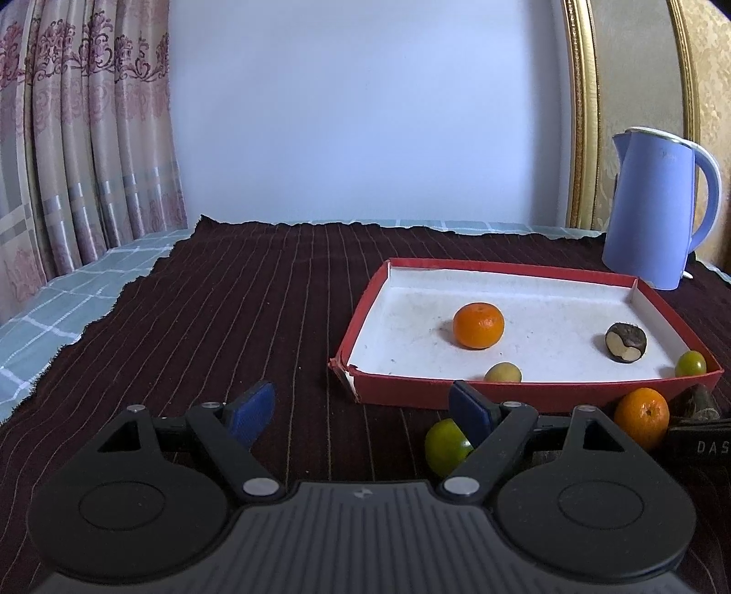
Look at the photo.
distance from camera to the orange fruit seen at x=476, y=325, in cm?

Maybe 26.7 centimetres.

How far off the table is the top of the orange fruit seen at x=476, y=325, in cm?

Its top is 3.3 centimetres up.

